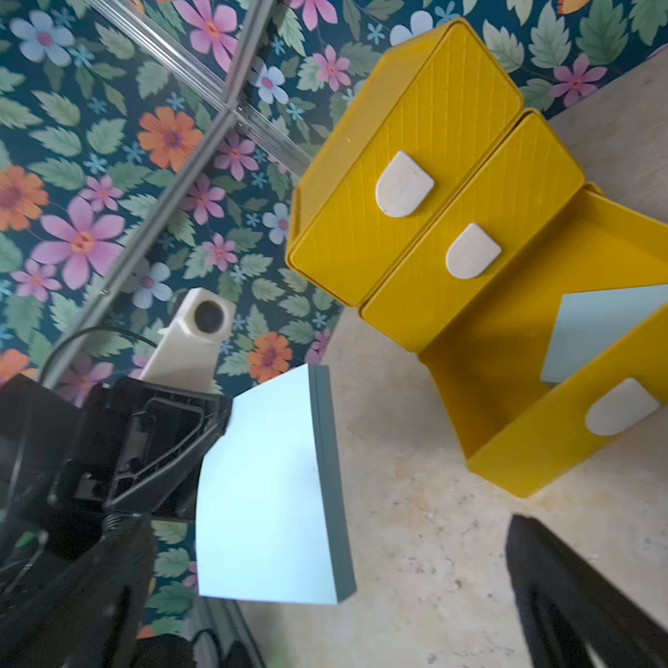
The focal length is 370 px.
Which way should the drawer seen at (530, 177) slide to reach the nearer side edge of the photo, right or left?
Right.
If someone blew on the drawer seen at (530, 177) from the side facing the middle of the photo, which way would it drift in the image, left or right?
Right.
